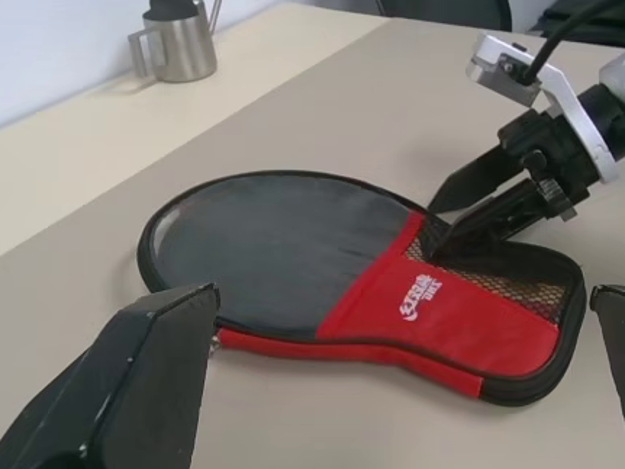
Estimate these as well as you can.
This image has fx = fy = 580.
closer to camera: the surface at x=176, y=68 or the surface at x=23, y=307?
The surface at x=23, y=307.
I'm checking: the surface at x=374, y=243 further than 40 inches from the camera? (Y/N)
N.
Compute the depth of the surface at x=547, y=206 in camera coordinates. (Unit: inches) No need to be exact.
13 inches.
